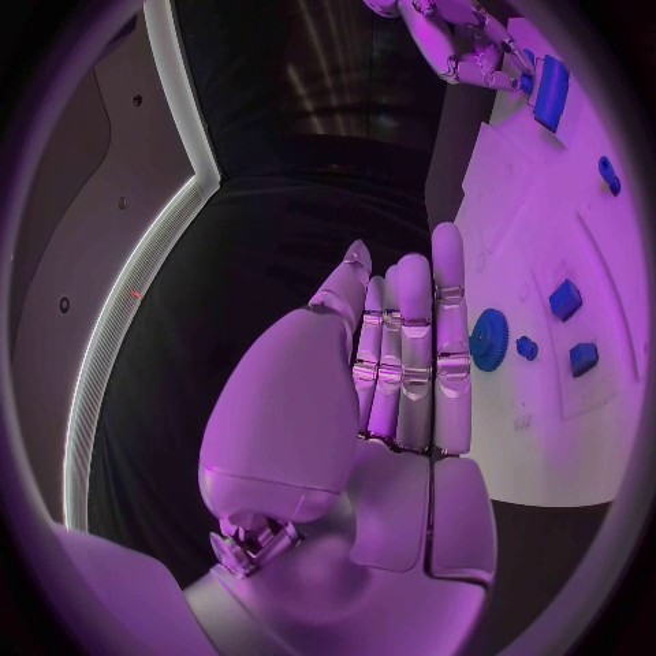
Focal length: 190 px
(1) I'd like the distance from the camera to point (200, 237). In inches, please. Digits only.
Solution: 42.1
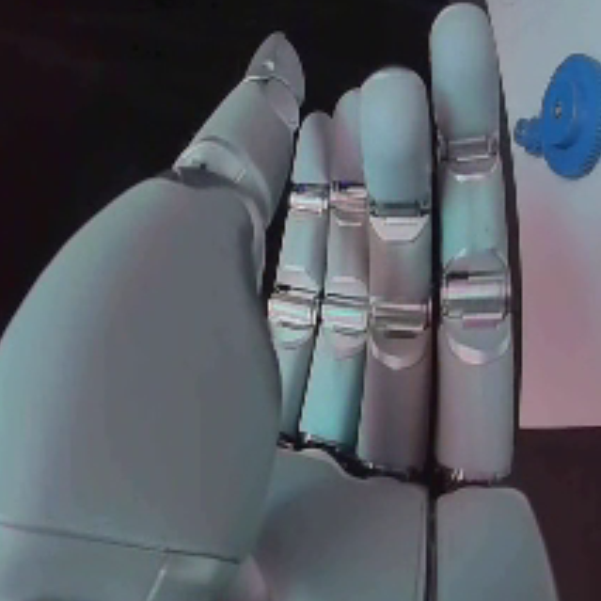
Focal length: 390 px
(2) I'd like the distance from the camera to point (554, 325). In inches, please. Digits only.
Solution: 8.8
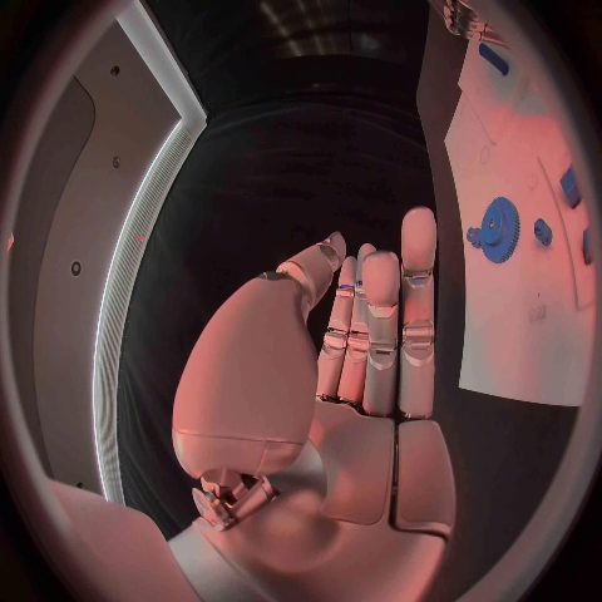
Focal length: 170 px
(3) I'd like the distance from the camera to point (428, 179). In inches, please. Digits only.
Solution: 25.2
